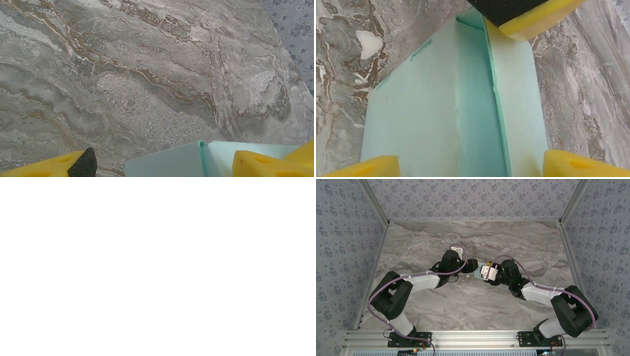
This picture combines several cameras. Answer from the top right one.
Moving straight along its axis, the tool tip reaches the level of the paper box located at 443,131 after 0.011 m.
